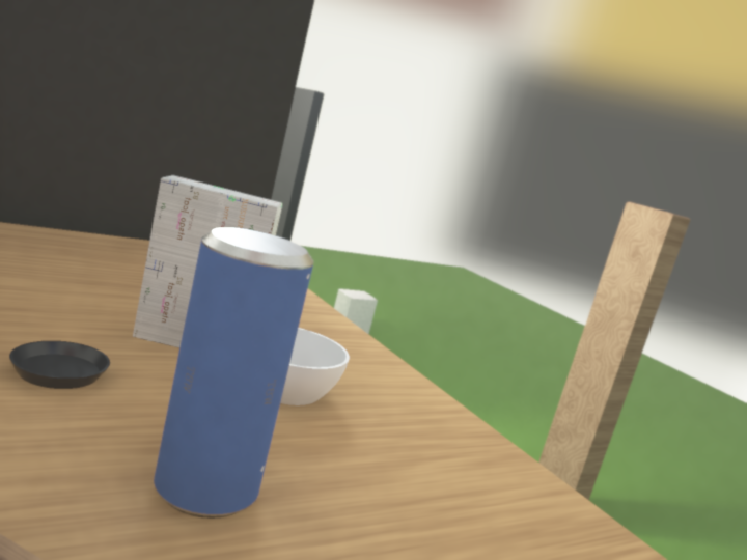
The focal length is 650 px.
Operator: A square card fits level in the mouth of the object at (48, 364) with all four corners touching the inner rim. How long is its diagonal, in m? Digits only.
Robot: 0.06
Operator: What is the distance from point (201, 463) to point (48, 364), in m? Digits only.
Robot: 0.18
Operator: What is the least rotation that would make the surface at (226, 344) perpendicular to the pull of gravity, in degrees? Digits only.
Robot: 90
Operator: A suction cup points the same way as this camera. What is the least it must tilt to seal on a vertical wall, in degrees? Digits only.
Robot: 12
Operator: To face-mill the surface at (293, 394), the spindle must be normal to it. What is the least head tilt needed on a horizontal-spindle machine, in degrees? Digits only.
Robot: 29
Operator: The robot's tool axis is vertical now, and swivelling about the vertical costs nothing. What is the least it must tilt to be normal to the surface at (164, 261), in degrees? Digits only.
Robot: 90
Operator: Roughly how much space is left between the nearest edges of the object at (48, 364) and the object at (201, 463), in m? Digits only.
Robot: 0.10
